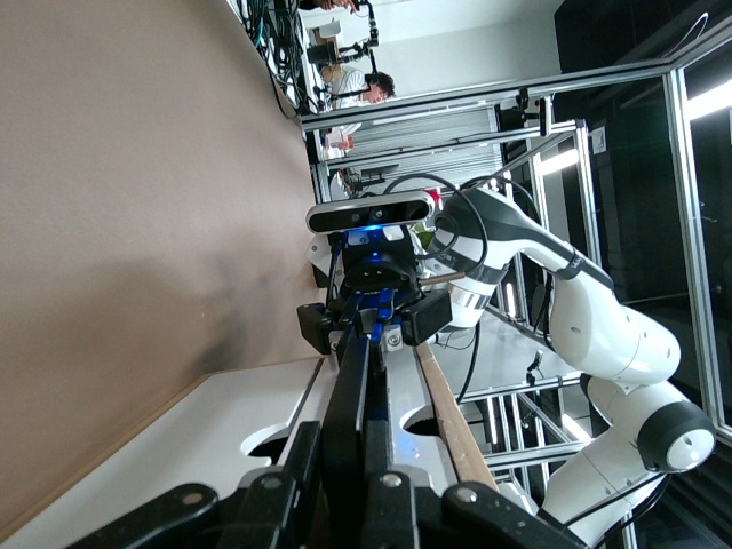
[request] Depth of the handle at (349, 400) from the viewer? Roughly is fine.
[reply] around 160 mm
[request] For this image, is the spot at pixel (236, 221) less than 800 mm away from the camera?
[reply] yes
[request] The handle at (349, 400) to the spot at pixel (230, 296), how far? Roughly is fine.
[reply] around 396 mm
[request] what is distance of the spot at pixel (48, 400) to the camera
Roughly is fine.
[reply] around 228 mm
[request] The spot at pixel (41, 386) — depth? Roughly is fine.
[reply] around 225 mm
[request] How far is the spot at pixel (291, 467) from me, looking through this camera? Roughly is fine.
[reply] around 127 mm
